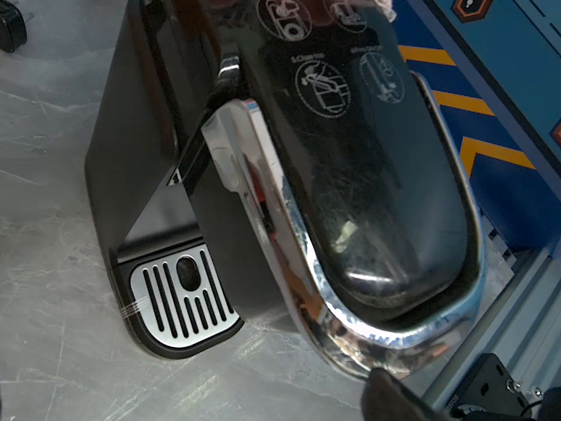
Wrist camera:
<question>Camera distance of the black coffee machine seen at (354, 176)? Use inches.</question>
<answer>5.3</answer>
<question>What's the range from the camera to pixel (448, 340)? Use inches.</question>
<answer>5.9</answer>
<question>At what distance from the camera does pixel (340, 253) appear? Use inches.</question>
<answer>5.0</answer>
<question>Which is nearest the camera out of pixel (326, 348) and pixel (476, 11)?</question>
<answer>pixel (326, 348)</answer>
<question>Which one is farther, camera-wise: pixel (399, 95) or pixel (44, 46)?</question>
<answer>pixel (44, 46)</answer>
